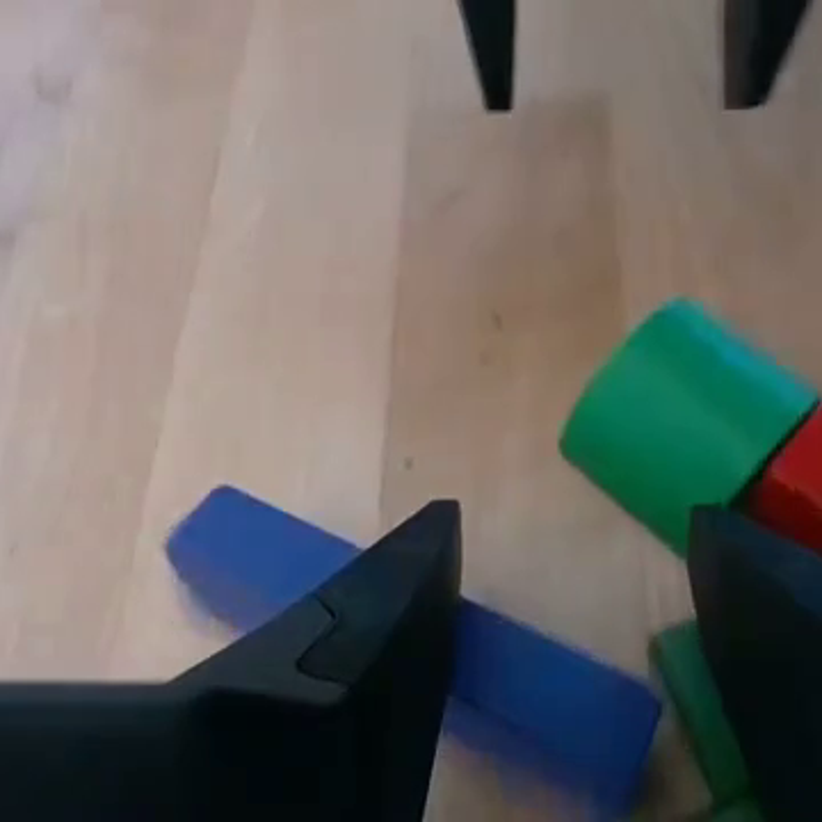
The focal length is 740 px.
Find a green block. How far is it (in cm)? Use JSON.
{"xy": [688, 412], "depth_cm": 11.8}
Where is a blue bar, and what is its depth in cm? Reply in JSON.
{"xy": [560, 715], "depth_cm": 9.7}
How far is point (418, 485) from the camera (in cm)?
13.6
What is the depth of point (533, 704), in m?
0.098
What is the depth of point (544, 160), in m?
0.167
